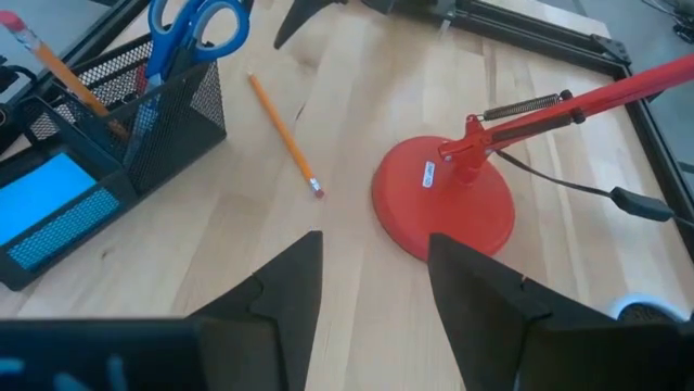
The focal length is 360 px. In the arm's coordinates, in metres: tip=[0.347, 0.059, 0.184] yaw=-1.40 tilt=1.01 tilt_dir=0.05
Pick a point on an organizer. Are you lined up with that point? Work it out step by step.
Organizer: pixel (131, 147)
Where the gripper would land if lowered vertically: (310, 377)
Error right in the picture: about -0.153 m
Error up in the picture: about 0.141 m
Picture right, in the arm's axes = (cos(yaw), sin(yaw)) = (cos(-1.40), sin(-1.40)) = (0.170, -0.985)
Picture up, in the arm's axes = (-sin(yaw), cos(yaw)) = (0.985, 0.170)
Move = error right * picture right + error up * picture up = -0.153 * (0.170, -0.985) + 0.141 * (0.985, 0.170) = (0.113, 0.175) m
New position = tip + move = (0.347, 0.059) + (0.113, 0.175) = (0.460, 0.234) m
Length of the move = sqrt(0.113^2 + 0.175^2) = 0.208 m
Lined up (within 0.02 m)? 0.208 >= 0.02, so no
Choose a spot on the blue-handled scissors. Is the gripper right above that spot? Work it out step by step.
Blue-handled scissors: pixel (181, 36)
Where the gripper would land if lowered vertically: (310, 377)
Error right in the picture: about -0.126 m
Error up in the picture: about 0.210 m
Picture right, in the arm's axes = (cos(yaw), sin(yaw)) = (cos(-1.40), sin(-1.40)) = (0.170, -0.985)
Picture up, in the arm's axes = (-sin(yaw), cos(yaw)) = (0.985, 0.170)
Move = error right * picture right + error up * picture up = -0.126 * (0.170, -0.985) + 0.210 * (0.985, 0.170) = (0.185, 0.160) m
New position = tip + move = (0.347, 0.059) + (0.185, 0.160) = (0.532, 0.219) m
Length of the move = sqrt(0.185^2 + 0.160^2) = 0.245 m
Lined up (within 0.02 m)? 0.245 >= 0.02, so no
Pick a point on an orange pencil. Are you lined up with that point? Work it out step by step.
Orange pencil: pixel (297, 155)
Where the gripper would land if lowered vertically: (310, 377)
Error right in the picture: about -0.027 m
Error up in the picture: about 0.202 m
Picture right, in the arm's axes = (cos(yaw), sin(yaw)) = (cos(-1.40), sin(-1.40)) = (0.170, -0.985)
Picture up, in the arm's axes = (-sin(yaw), cos(yaw)) = (0.985, 0.170)
Move = error right * picture right + error up * picture up = -0.027 * (0.170, -0.985) + 0.202 * (0.985, 0.170) = (0.194, 0.061) m
New position = tip + move = (0.347, 0.059) + (0.194, 0.061) = (0.541, 0.120) m
Length of the move = sqrt(0.194^2 + 0.061^2) = 0.203 m
Lined up (within 0.02 m)? 0.203 >= 0.02, so no
